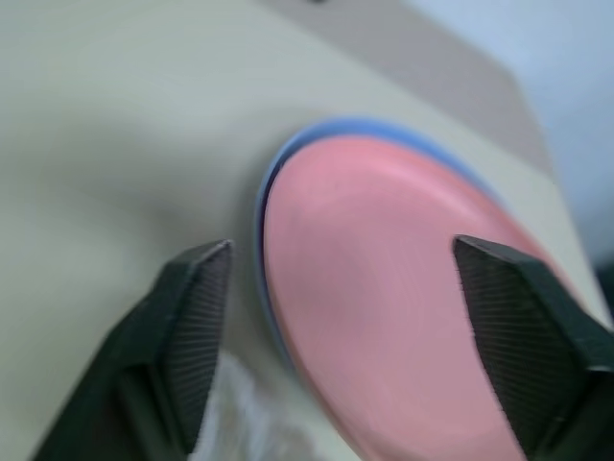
Query: Estimate the extra distance from the camera to pixel (388, 181) compared with pixel (323, 145). (Unit: centimeters) Tell me briefly.
Result: 3 centimeters more distance.
Query: I want the one farther from the camera, pixel (550, 276) or pixel (163, 164). Tell me briefly.
Result: Farther: pixel (163, 164)
Query: What distance separates pixel (388, 181) from pixel (569, 314), in centimeters? Tell me briefly.
Result: ~19 centimeters
Query: Camera-to-pixel (200, 417) range, in centimeters? Tell me briefly.
Result: The camera is 7 centimeters from pixel (200, 417).
Query: What's the range from the camera to pixel (157, 326), in centimeters? Tell me briefly.
Result: It's roughly 6 centimeters from the lens.
